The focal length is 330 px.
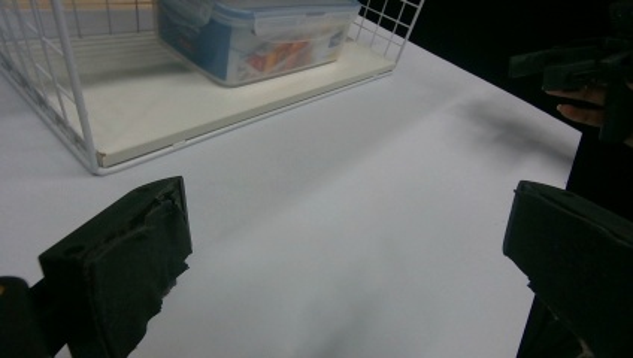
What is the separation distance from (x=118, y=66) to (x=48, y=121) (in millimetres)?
76

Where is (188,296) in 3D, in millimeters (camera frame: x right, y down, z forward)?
(-63, 58, 159)

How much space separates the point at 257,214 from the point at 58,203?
10.9 cm

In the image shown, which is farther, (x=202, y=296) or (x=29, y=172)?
(x=29, y=172)

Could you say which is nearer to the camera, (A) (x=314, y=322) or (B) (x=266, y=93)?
(A) (x=314, y=322)

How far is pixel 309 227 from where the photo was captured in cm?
21.2

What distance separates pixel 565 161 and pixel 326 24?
0.332 m

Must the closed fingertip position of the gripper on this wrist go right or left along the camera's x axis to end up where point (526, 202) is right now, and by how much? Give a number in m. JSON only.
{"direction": "right", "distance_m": 0.043}

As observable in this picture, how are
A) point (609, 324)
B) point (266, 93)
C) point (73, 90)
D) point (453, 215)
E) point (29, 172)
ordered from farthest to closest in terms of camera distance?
1. point (266, 93)
2. point (453, 215)
3. point (29, 172)
4. point (73, 90)
5. point (609, 324)

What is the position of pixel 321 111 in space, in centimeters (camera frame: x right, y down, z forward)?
(0.5, -6.9, 32.8)

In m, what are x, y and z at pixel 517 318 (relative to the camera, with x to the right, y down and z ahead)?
(0.126, 0.088, 0.202)

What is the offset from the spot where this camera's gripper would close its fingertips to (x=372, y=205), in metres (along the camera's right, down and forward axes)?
(0.033, 0.012, 0.131)

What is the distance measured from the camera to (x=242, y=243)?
190 millimetres

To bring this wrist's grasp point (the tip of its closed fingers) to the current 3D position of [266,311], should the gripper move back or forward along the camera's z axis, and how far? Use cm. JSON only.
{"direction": "forward", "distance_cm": 5.0}

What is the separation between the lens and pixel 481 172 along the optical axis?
1.062ft

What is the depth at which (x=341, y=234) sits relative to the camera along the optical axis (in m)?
0.215

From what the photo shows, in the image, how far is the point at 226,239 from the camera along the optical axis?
18.8cm

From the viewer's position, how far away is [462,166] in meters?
0.322

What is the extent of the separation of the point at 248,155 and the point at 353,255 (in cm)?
10.9

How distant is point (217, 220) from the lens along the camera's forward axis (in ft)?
0.647

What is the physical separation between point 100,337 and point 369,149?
26.3 cm

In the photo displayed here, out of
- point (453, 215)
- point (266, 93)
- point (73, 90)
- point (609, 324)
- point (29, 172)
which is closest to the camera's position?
point (609, 324)

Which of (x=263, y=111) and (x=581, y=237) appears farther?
(x=263, y=111)

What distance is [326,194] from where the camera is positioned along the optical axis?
24.0cm

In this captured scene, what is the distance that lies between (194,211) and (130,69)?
155mm

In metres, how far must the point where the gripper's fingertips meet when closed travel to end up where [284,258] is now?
0.090

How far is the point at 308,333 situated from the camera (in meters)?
0.161
